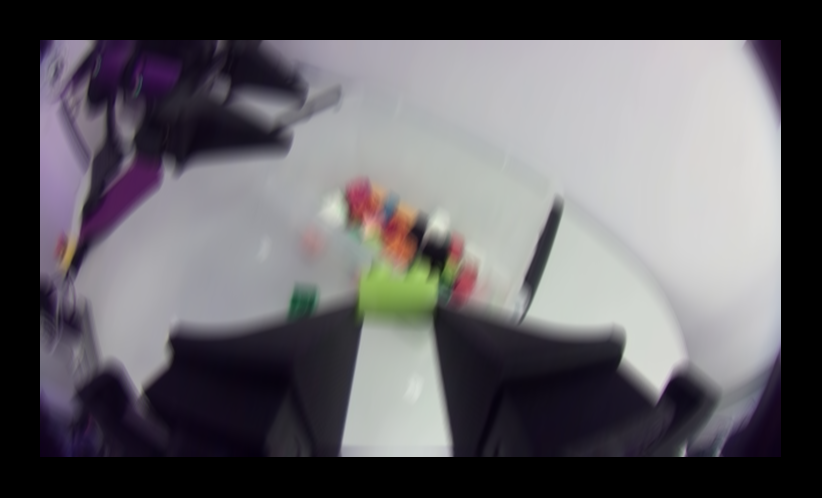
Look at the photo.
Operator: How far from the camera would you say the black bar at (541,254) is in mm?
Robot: Depth: 173 millimeters.
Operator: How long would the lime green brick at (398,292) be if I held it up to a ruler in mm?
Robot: I make the lime green brick at (398,292) about 31 millimeters.
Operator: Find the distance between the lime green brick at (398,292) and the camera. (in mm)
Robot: Depth: 102 millimeters.
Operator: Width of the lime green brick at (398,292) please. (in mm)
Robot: Maybe 19 millimeters.
